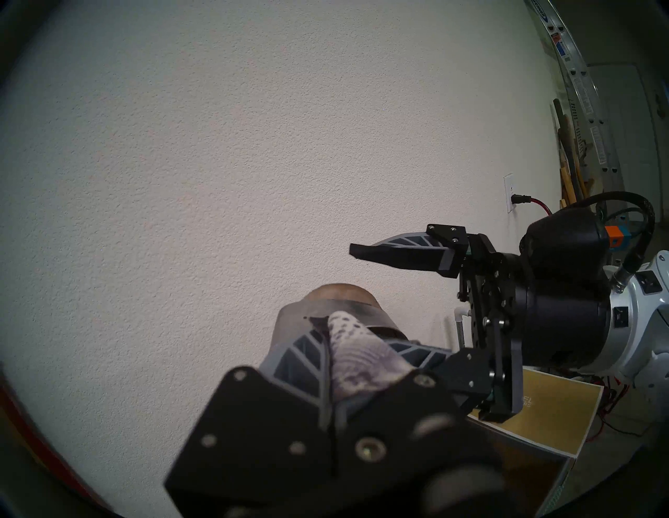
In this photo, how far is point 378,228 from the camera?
431mm

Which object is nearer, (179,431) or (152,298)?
(152,298)

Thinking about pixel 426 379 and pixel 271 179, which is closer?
pixel 426 379

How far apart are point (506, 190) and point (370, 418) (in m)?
0.871

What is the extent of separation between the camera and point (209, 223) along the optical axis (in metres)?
0.286

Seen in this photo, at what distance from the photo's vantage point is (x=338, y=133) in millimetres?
372

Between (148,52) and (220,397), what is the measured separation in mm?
358

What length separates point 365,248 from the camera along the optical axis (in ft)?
0.723

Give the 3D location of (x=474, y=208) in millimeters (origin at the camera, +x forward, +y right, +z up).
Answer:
(609, 356, 122)

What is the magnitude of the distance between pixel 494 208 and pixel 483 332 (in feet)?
2.104

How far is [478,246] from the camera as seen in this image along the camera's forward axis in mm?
202

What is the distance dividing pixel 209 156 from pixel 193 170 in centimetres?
2.5

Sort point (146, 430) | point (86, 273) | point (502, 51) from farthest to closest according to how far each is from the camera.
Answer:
point (502, 51)
point (146, 430)
point (86, 273)

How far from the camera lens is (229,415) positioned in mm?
61

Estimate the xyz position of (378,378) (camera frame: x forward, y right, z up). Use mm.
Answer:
(78, 15, -38)

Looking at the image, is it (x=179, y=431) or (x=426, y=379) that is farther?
(x=179, y=431)

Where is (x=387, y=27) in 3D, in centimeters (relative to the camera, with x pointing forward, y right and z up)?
(41.1, 10.4, 43.3)

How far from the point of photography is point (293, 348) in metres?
0.097

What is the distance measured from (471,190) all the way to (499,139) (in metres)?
0.245

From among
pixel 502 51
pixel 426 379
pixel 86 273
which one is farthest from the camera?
pixel 502 51

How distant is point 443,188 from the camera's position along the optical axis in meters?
0.527

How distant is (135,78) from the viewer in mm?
222

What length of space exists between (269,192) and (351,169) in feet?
0.467
